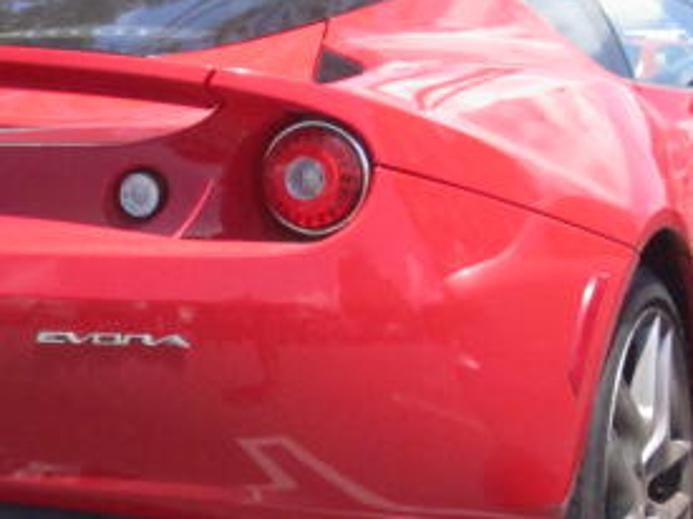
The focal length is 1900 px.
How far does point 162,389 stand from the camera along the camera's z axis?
9.09 ft

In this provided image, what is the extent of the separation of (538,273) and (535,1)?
3.57 ft

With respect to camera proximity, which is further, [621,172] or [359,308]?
[621,172]

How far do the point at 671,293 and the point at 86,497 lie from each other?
1.40 m

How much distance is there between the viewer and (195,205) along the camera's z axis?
112 inches

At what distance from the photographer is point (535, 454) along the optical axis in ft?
9.54

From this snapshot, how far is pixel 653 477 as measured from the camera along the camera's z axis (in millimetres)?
3572

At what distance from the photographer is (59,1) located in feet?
12.4

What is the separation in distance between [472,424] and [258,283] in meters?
0.39

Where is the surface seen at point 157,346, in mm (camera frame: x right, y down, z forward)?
(-276, 127, 2762)

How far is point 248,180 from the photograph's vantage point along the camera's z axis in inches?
112

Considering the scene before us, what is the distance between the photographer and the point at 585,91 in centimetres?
356

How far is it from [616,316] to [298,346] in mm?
691

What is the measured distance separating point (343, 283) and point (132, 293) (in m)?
0.31

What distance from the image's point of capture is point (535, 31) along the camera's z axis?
12.5 feet

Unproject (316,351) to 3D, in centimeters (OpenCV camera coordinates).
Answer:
(-4, 13, 275)

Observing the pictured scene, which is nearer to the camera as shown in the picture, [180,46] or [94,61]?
[94,61]

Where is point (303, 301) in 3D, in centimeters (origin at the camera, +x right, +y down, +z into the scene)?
(-6, 6, 275)

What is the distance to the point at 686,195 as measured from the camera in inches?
148

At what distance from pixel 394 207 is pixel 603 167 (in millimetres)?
668
